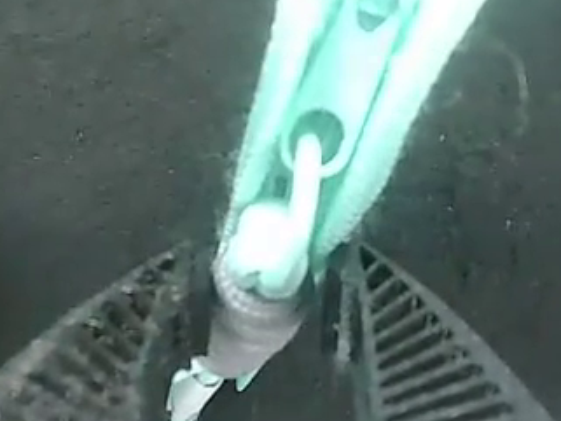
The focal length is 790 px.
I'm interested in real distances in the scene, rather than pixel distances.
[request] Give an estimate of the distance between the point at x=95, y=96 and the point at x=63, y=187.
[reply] 37 mm.
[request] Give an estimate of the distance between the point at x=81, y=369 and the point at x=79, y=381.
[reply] 2 mm.
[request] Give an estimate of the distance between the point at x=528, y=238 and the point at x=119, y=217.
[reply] 161 mm.
